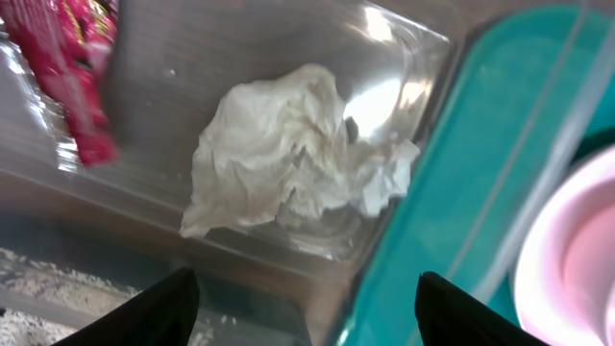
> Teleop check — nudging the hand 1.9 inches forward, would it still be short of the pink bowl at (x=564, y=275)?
yes
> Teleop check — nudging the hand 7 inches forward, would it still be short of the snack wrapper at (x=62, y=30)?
no
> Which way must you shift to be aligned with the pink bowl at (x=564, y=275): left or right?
Looks like right.
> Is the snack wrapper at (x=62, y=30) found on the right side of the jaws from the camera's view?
no
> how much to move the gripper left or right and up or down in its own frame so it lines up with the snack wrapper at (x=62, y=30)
You'd move 4.8 inches to the left and 2.7 inches up.
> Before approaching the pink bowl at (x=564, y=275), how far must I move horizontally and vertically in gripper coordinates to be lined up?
The sideways and vertical offset from the gripper's axis to the pink bowl at (x=564, y=275) is 6.8 inches to the right and 3.2 inches down.
